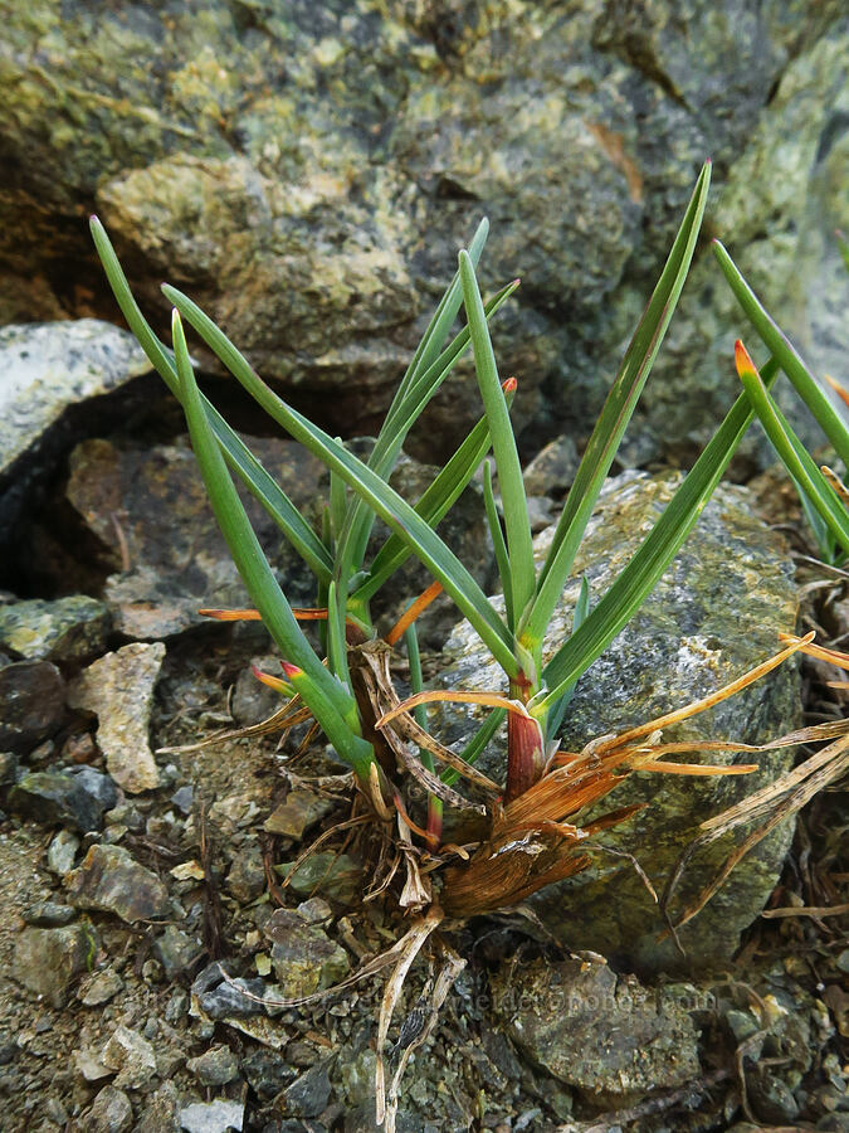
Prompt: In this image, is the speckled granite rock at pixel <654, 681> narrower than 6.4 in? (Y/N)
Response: Y

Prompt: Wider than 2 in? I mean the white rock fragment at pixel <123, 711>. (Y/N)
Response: N

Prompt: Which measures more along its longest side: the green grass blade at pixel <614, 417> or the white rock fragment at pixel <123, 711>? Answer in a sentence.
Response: When sizing up the green grass blade at pixel <614, 417> and the white rock fragment at pixel <123, 711>, the larger one is the green grass blade.

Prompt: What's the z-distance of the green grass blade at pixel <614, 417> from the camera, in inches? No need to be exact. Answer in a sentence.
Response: Judging by eye, the green grass blade at pixel <614, 417> is 8 in from the camera.

